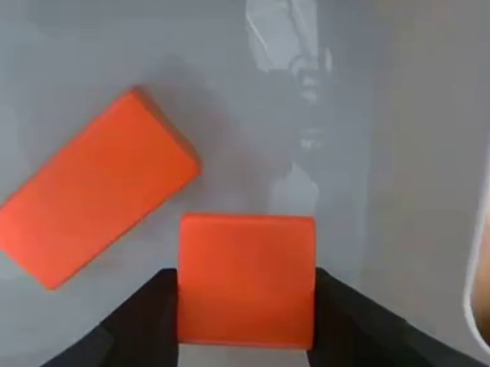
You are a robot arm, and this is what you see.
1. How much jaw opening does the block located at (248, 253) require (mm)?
29 mm
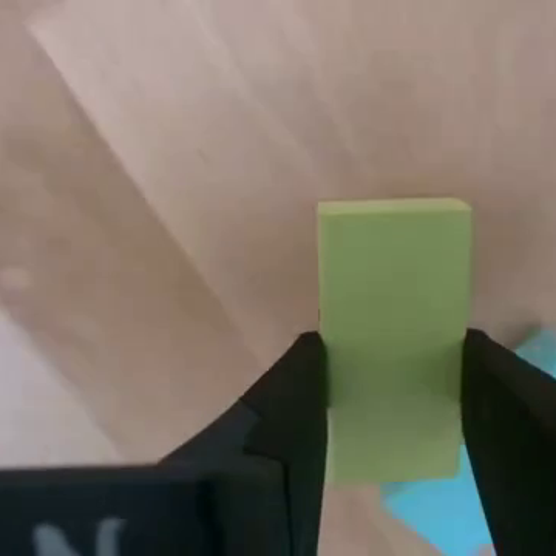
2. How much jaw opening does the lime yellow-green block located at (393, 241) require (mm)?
26 mm
